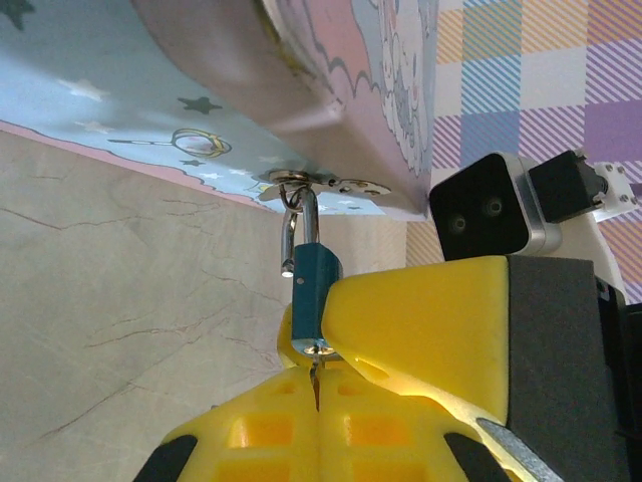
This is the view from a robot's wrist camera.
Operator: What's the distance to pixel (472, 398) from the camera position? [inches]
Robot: Around 2.9 inches.
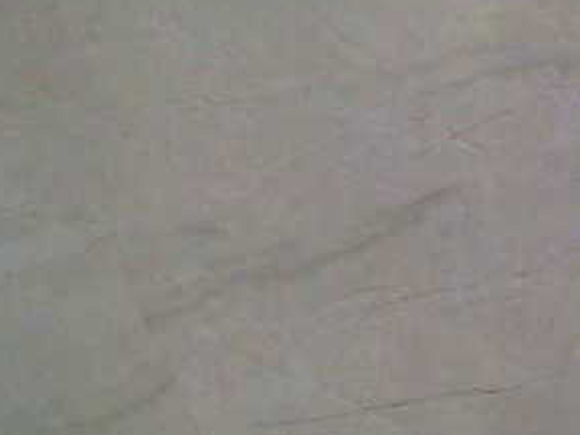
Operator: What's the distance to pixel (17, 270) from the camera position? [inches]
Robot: Around 9.5 inches.
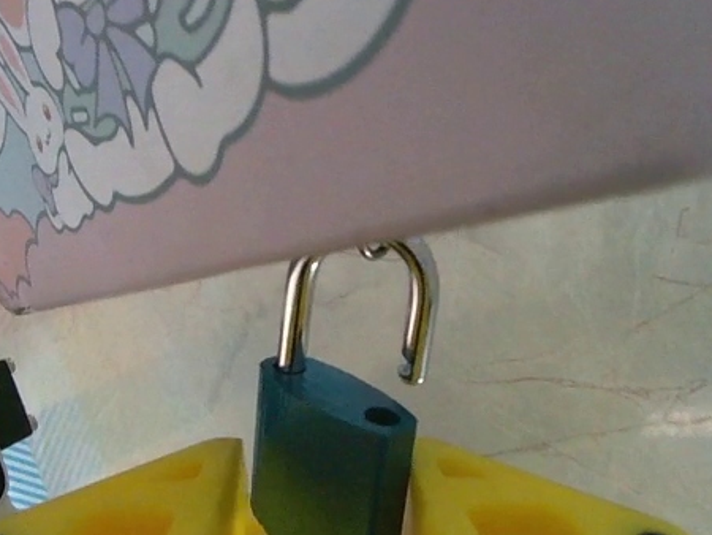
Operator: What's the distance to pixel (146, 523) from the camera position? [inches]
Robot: Around 2.7 inches.
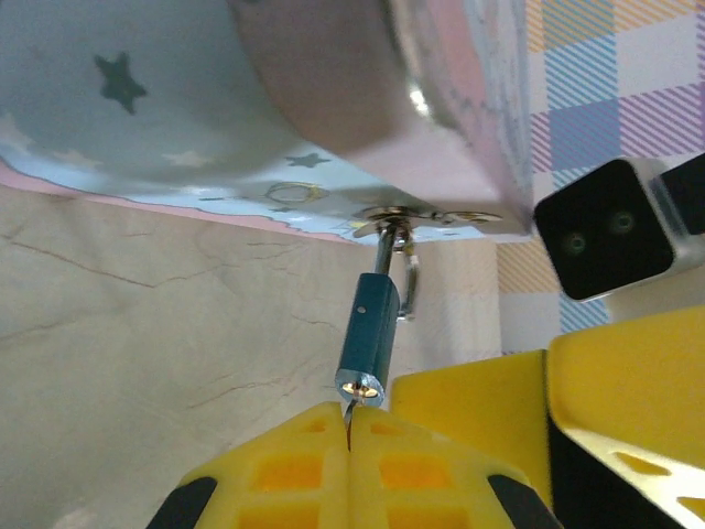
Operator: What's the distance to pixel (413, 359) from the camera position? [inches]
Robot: Around 10.3 inches.
